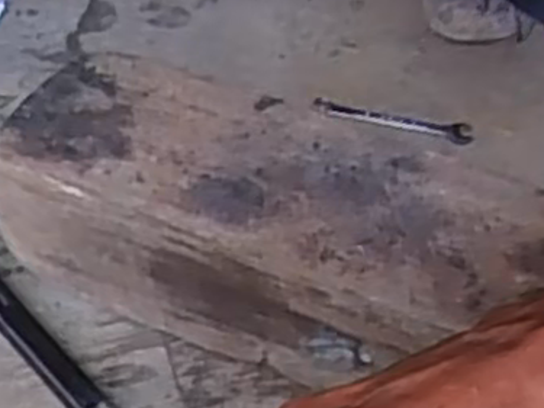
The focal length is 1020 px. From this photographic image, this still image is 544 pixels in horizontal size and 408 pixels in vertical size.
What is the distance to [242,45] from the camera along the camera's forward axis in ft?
3.707

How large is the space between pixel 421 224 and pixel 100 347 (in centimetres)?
28.9

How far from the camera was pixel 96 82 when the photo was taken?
830 millimetres

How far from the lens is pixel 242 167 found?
0.762m

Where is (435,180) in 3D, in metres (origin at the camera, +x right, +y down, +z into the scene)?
(0.123, -0.018, 0.762)

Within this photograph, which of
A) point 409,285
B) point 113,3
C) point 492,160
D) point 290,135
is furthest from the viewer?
point 113,3

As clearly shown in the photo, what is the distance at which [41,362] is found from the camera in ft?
2.617

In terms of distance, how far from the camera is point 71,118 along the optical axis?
798mm

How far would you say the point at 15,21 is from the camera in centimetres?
113.8

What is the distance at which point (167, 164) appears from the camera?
30.04 inches

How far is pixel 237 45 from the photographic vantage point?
3.704ft

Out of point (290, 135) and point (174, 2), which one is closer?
point (290, 135)

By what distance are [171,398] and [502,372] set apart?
1.637 ft

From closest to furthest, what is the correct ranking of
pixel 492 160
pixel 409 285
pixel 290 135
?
1. pixel 409 285
2. pixel 290 135
3. pixel 492 160

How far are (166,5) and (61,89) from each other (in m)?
0.381

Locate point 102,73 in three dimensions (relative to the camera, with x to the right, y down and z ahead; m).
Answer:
(-0.136, -0.105, 0.836)

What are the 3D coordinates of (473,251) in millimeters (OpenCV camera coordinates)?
(142, 34, 710)

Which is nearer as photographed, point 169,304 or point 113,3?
point 169,304

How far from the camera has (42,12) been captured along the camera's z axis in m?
1.155

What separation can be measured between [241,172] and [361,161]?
3.61 inches

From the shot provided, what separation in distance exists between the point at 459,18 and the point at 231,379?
0.532 meters

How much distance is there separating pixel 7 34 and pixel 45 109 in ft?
1.160

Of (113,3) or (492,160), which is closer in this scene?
(492,160)
